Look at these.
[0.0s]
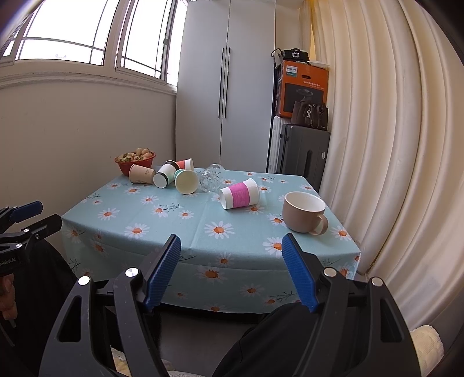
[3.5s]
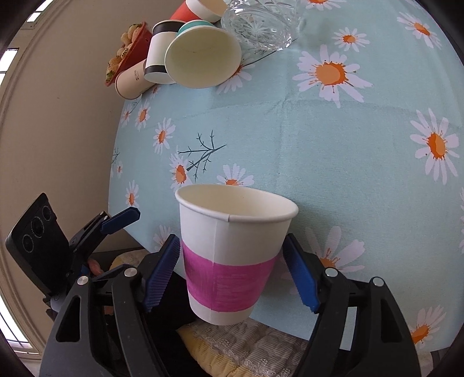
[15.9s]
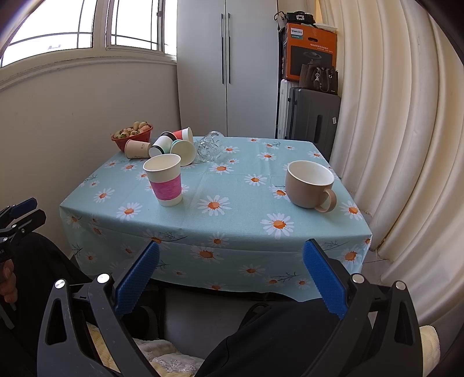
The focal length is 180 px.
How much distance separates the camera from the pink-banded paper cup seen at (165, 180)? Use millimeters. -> About 307 mm
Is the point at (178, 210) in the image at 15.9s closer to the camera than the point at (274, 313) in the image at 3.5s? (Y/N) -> N
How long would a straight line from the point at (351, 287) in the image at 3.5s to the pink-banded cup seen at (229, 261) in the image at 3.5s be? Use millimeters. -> About 65 mm
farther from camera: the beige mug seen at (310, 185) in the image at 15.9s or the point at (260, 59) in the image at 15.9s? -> The point at (260, 59) in the image at 15.9s
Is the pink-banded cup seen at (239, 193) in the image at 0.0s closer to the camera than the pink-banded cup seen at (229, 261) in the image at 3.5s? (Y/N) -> N
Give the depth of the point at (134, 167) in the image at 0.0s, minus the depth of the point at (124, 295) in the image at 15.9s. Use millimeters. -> 497 mm
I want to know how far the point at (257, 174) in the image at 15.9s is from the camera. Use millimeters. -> About 449 mm
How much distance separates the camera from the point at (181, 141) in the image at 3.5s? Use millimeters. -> About 202 mm
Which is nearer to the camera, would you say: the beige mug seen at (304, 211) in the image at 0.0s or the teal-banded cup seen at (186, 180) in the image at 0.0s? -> The beige mug
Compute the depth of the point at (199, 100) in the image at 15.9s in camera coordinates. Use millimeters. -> About 1613 mm
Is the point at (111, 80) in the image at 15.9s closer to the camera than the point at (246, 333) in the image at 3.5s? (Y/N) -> N
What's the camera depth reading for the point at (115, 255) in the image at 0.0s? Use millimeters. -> About 350 mm
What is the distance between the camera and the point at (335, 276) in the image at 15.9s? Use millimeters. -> About 68 mm
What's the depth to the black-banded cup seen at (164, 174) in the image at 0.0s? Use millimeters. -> About 552 mm
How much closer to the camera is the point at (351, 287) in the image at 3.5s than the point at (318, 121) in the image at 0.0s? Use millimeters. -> 1130 mm
